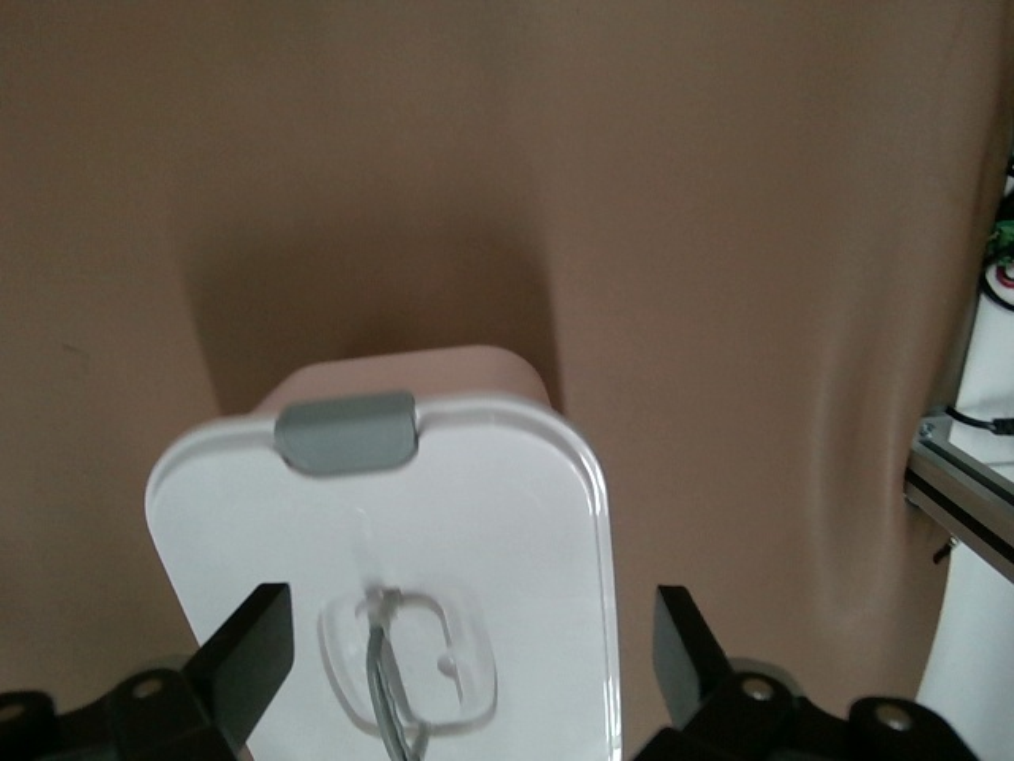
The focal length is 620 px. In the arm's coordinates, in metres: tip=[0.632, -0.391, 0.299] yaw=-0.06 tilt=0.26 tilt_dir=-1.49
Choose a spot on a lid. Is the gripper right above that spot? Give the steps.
Lid: pixel (476, 476)
Going straight down, the gripper lands at: (478, 408)
Gap right in the picture ≈ -0.003 m
Gap up in the picture ≈ -0.038 m
Picture right, in the arm's axes = (cos(yaw), sin(yaw)) = (cos(-0.06), sin(-0.06)) = (0.998, -0.060)
Picture up, in the arm's axes = (-sin(yaw), cos(yaw)) = (0.060, 0.998)
Move = gap right × picture right + gap up × picture up = -0.003 × (0.998, -0.060) + (-0.038) × (0.060, 0.998) = (-0.005, -0.038) m
Goal = tip + move = (0.632, -0.391) + (-0.005, -0.038) = (0.627, -0.429) m
Distance to move = √((-0.005)² + (-0.038)²) = 0.038 m
Lined up (within 0.02 m)? 0.038 ≥ 0.02, so no
